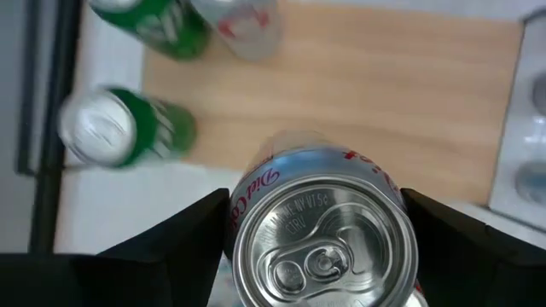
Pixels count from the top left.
### Tell me how far it is between the point at 291,194 and the silver Diet Coke can seen at 324,230.
15 millimetres.

### Depth of the point at 291,194 from the viewer?
Options: 166 millimetres | 79 millimetres
79 millimetres

### The point at 287,260 from the point at 422,172, distance?
Options: 275 millimetres | 187 millimetres | 127 millimetres
275 millimetres

### Would the point at 422,172 be more than 800 millimetres from the camera in this shot?
Options: Yes | No
No

### Where along the depth axis is the point at 383,81, counting from the camera?
Options: 302 millimetres | 611 millimetres
302 millimetres

